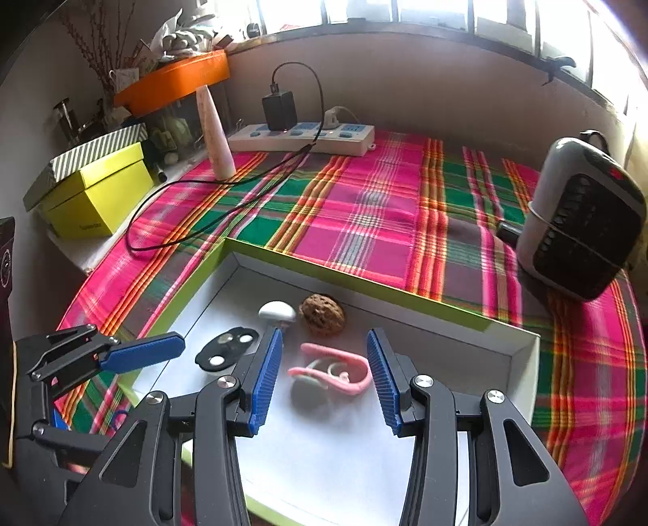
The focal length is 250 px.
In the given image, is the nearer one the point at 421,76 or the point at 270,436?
the point at 270,436

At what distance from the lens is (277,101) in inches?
12.84

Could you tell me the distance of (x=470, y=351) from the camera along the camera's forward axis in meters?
0.142

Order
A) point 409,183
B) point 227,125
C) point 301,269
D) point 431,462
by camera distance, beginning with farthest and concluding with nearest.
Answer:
point 227,125 → point 409,183 → point 301,269 → point 431,462

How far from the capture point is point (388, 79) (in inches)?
13.68

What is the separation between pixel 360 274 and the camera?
196mm

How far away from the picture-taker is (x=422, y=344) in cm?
15.2

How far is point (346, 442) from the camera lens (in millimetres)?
121

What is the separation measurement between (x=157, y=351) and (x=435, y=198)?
29.5 cm

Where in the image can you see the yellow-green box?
(95, 194)

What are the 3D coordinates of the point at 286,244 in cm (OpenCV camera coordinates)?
(-3.2, -2.5, 22.6)

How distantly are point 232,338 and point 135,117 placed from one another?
0.544 metres

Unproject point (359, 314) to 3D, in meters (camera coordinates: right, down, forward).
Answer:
(0.026, 0.030, 0.172)

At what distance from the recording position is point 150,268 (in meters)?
0.236

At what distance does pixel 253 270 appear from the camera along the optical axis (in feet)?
0.679

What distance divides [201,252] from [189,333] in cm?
9.5

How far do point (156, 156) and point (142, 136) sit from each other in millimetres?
94

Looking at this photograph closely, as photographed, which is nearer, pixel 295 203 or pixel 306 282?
pixel 306 282
